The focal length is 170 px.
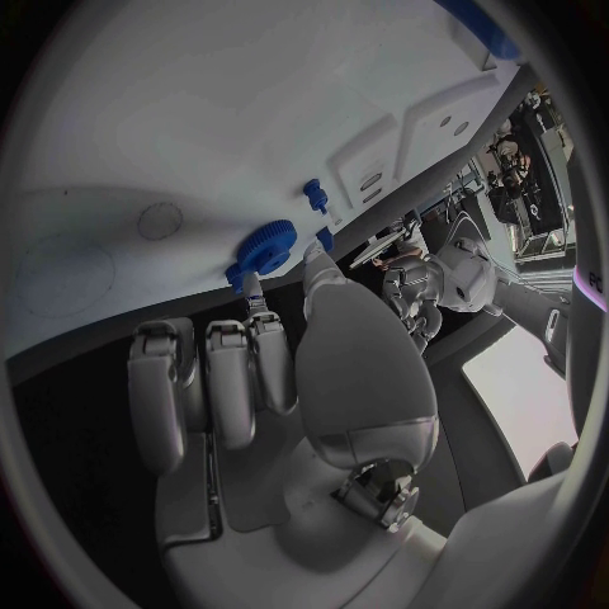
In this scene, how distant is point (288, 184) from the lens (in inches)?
4.00

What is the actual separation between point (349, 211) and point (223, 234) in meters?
0.162

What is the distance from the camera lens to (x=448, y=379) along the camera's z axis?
5.630ft

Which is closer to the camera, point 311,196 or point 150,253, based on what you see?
point 150,253

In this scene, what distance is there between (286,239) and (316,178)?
5.1cm

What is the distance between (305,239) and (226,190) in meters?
0.146

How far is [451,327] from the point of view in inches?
92.95

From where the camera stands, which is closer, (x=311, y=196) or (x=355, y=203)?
(x=311, y=196)

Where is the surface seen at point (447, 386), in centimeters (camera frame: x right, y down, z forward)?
(194.7, 86.8, 165.5)

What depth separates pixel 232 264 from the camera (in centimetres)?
15.6

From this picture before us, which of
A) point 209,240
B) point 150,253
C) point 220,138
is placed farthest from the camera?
point 209,240

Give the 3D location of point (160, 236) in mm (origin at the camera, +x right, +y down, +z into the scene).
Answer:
(-74, -29, 70)

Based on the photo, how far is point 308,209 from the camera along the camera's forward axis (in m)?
0.149

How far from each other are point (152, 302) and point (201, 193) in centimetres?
9.7

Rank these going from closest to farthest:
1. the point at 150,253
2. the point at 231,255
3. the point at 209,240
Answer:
1. the point at 150,253
2. the point at 209,240
3. the point at 231,255

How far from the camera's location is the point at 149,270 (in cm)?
8.2

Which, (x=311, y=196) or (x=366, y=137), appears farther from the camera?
(x=311, y=196)

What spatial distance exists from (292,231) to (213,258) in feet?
0.226

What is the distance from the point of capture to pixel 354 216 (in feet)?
0.768

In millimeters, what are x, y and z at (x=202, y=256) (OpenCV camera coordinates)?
(-72, -28, 113)

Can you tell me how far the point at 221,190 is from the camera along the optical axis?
0.243 ft

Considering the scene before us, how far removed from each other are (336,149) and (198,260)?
11.5cm

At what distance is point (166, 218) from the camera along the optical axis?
6.4cm
